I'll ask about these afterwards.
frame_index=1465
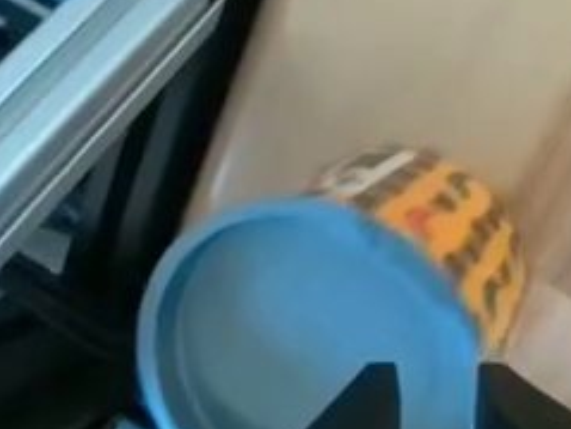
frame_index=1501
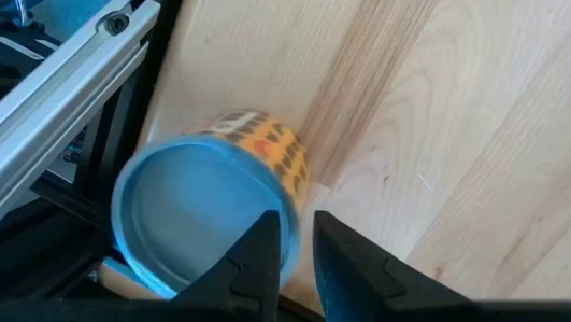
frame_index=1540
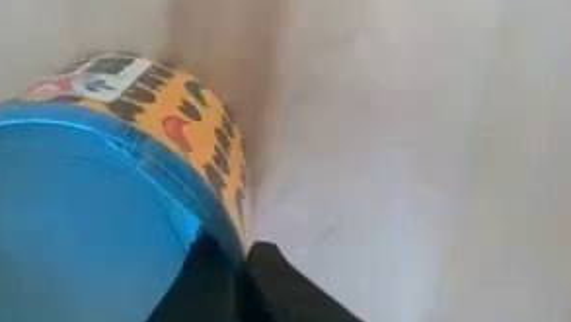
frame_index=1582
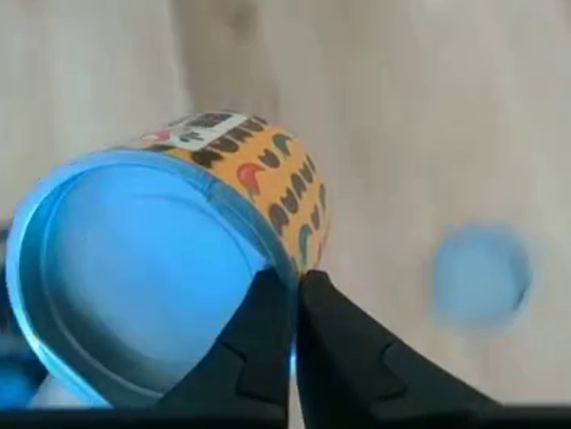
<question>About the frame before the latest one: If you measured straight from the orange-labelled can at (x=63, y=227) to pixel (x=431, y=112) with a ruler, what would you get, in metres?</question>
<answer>0.09</answer>
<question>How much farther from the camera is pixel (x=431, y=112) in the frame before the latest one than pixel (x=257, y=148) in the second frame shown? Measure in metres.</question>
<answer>0.03</answer>
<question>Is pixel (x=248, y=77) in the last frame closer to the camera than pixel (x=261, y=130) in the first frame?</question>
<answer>No</answer>
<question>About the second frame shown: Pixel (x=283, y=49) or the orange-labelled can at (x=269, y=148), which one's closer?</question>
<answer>orange-labelled can at (x=269, y=148)</answer>
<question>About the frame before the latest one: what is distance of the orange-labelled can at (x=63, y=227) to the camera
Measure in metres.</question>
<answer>0.11</answer>
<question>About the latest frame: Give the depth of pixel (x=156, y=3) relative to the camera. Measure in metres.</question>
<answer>0.33</answer>
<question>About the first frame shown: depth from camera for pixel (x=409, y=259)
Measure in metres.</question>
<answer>0.12</answer>
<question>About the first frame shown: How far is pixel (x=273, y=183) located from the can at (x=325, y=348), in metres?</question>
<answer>0.07</answer>
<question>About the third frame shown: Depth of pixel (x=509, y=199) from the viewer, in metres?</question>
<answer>0.16</answer>
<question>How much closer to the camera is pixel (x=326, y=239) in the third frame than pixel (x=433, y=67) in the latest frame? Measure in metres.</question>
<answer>0.28</answer>
